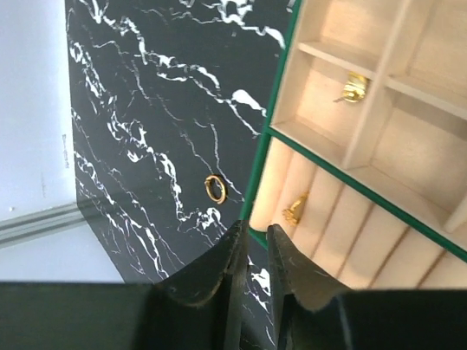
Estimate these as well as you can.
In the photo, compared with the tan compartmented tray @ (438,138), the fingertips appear lower.
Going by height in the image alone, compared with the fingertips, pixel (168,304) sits lower.
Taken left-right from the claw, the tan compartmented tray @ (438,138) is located 7.3 cm right.
